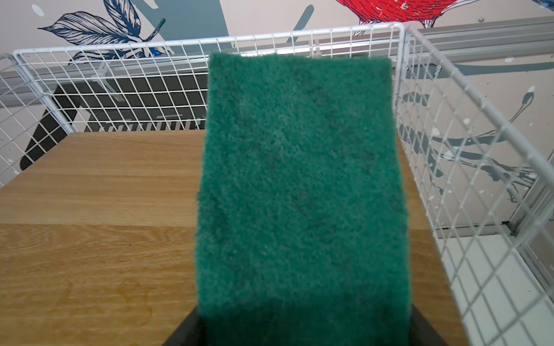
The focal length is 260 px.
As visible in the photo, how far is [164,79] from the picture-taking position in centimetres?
34.6

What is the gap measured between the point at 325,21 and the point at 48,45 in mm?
393

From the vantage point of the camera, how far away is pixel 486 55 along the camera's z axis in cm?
32.3

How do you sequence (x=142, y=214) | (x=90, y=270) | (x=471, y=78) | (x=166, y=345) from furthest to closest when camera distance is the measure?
1. (x=471, y=78)
2. (x=142, y=214)
3. (x=90, y=270)
4. (x=166, y=345)

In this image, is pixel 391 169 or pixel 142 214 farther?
pixel 142 214

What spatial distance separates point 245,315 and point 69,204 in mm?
167

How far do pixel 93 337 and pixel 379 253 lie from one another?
0.413 feet

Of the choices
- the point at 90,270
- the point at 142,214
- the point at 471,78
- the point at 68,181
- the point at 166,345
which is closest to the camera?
the point at 166,345

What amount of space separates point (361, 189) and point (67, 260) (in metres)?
0.162

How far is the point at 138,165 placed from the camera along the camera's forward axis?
8.20 inches

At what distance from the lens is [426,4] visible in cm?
31.3

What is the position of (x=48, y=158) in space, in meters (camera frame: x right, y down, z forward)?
(-0.185, -0.012, 0.232)

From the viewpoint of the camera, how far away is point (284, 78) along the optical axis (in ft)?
0.294

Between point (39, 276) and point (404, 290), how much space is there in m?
0.177

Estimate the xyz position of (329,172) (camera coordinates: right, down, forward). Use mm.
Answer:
(18, 0, 84)

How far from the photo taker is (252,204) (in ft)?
0.276

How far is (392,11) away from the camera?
0.324 metres

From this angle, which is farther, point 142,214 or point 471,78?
point 471,78

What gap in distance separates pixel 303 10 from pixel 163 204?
29.9 centimetres

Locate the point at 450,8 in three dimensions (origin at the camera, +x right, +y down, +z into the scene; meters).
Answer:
(0.234, -0.207, 0.311)

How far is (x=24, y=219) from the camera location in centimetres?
18.2

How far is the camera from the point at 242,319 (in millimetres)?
80

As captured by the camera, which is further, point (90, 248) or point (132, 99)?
point (132, 99)
